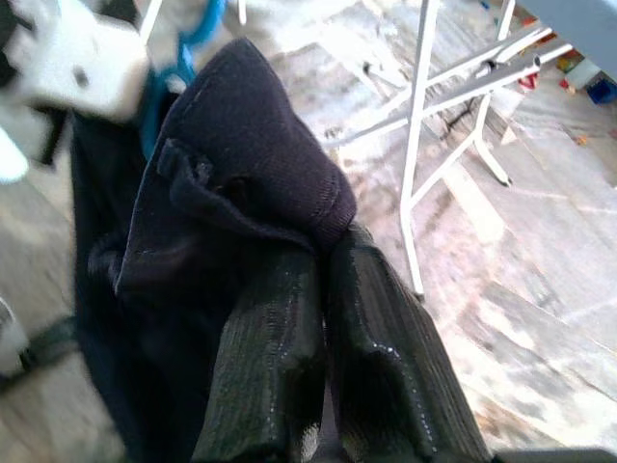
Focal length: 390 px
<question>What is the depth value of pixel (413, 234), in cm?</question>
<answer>Roughly 110 cm from the viewpoint.</answer>
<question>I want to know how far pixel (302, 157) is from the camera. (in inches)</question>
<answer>Its depth is about 3 in.</answer>
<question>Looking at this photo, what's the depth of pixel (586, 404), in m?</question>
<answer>I'd say 1.02 m.</answer>
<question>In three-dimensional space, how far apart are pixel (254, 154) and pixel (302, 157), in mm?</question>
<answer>~9 mm</answer>
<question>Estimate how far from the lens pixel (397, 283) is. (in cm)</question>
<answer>7 cm from the camera.</answer>
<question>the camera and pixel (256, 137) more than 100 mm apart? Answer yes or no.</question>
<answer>No.</answer>
